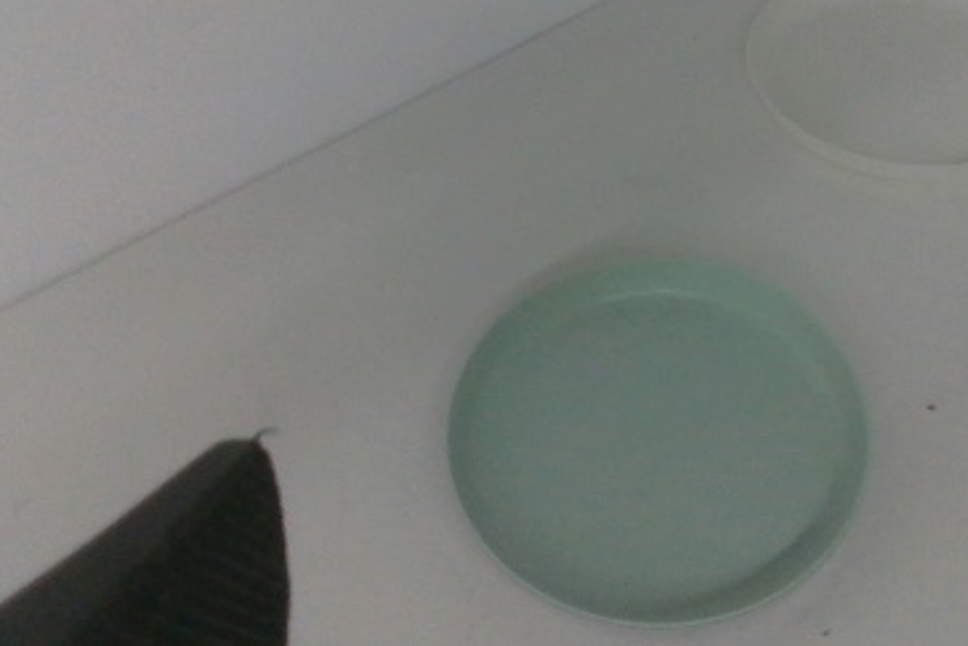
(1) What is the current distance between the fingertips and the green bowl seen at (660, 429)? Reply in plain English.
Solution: 441mm, roughly.
